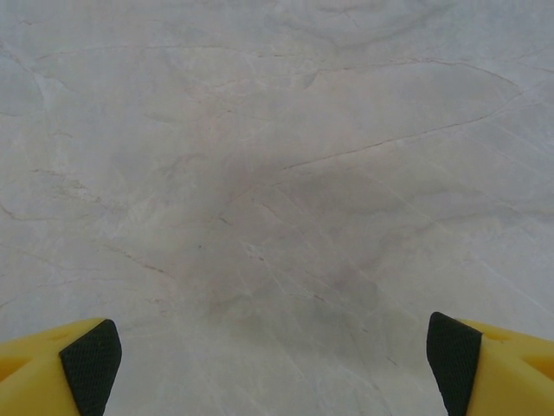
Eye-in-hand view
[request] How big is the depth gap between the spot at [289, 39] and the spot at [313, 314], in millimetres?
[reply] It's 44 mm deeper.
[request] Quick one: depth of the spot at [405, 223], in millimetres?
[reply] 155 mm, roughly.
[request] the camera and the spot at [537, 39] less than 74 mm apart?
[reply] no
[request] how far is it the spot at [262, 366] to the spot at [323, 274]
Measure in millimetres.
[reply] Around 49 mm, point to point.
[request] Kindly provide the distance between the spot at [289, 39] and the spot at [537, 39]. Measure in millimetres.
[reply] roughly 125 mm
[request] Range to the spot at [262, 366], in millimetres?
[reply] I'd estimate 150 mm.
